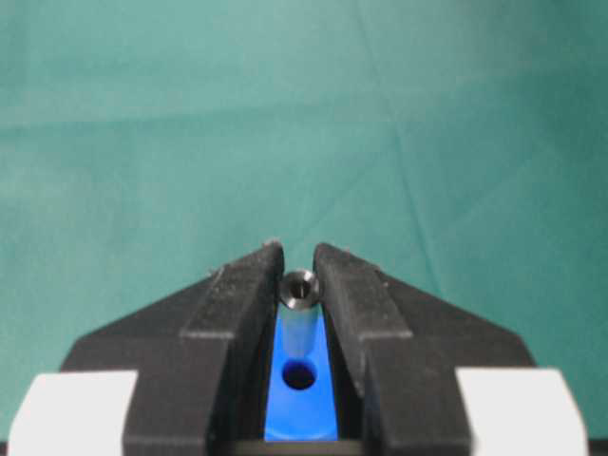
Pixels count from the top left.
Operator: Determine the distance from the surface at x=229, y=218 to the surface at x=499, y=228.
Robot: Approx. 14.1 cm
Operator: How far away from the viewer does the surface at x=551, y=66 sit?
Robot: Approx. 38.1 cm
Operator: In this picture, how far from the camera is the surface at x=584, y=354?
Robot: Approx. 29.0 cm
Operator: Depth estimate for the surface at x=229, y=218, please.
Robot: Approx. 31.9 cm
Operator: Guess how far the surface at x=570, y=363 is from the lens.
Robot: Approx. 28.8 cm
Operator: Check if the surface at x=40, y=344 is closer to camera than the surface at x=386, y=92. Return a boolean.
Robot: True
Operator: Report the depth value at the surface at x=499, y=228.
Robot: Approx. 32.2 cm
